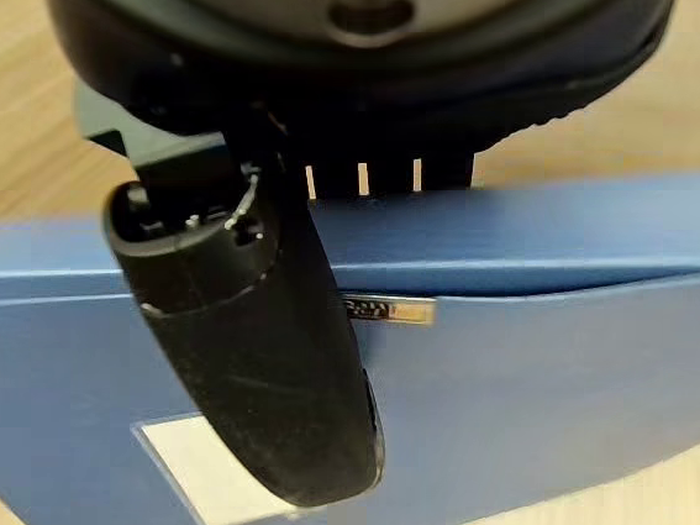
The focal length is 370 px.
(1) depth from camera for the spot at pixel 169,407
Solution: 107 mm from the camera.
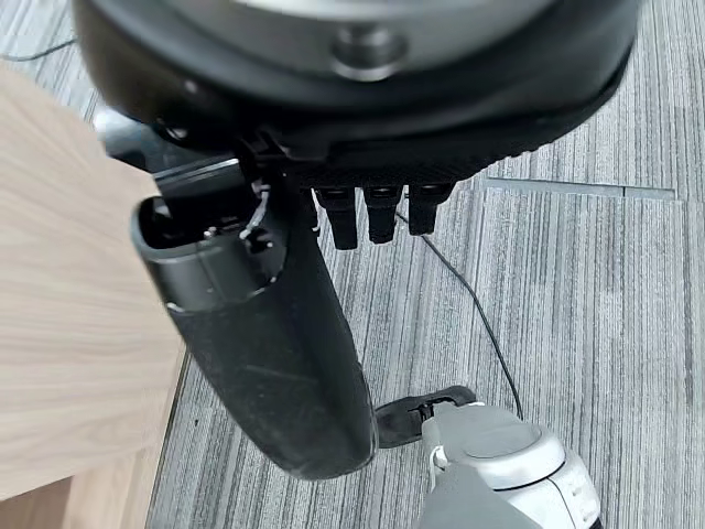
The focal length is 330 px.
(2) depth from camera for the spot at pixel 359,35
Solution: 41 mm from the camera.
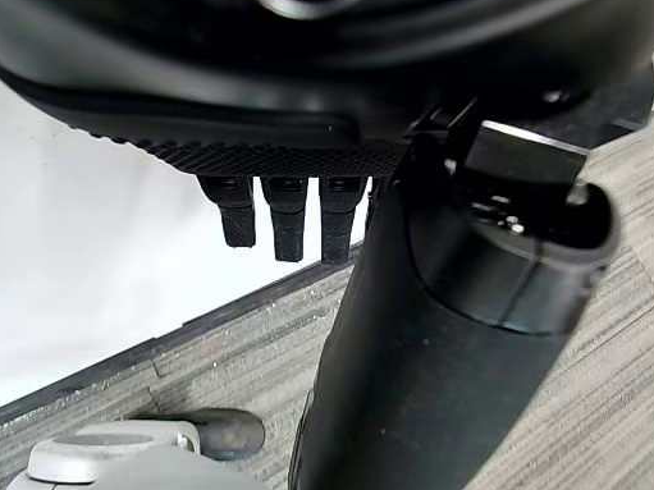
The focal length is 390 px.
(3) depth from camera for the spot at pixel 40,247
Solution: 313 mm from the camera.
